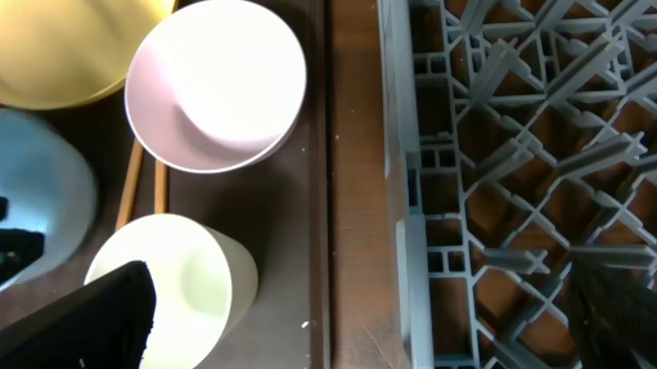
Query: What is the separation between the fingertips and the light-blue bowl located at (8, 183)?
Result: about 27.4 centimeters
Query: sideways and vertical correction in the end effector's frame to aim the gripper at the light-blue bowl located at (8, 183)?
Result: 21.8 centimeters to the left, 6.0 centimeters down
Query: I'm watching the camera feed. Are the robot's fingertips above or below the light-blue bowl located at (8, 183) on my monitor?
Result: below
